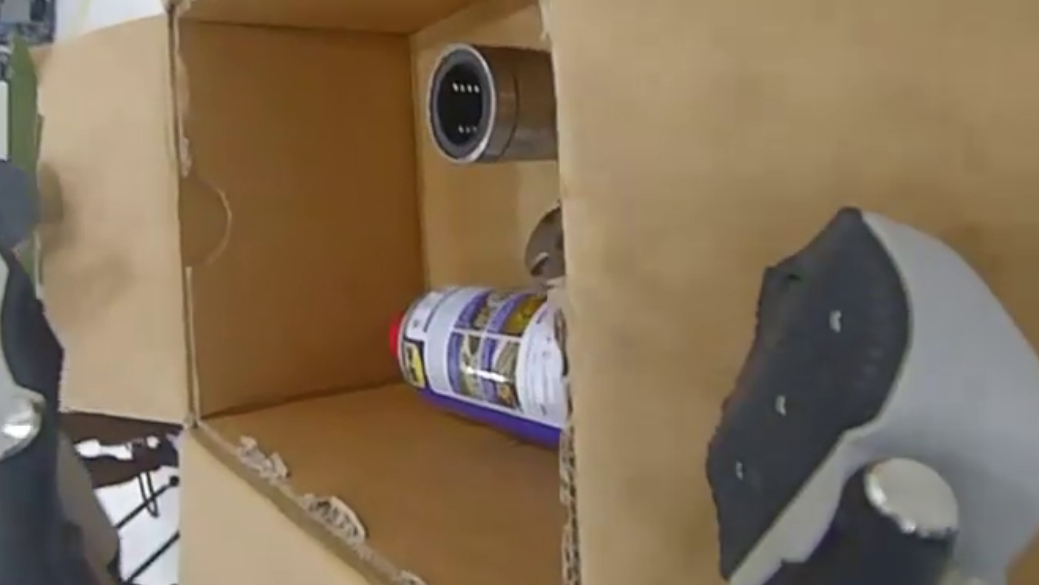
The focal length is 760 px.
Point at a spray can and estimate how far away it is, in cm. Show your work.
Location: (486, 353)
Endpoints: (480, 287), (480, 420)
Apparent size = 420 - 287 = 133 px
True size ≈ 6.0 cm
Distance = focal length * true size / apparent size = 760 * 6.0 / 133 = 34.3 cm
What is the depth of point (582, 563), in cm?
15.4
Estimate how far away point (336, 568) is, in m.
0.246
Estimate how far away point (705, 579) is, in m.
0.134
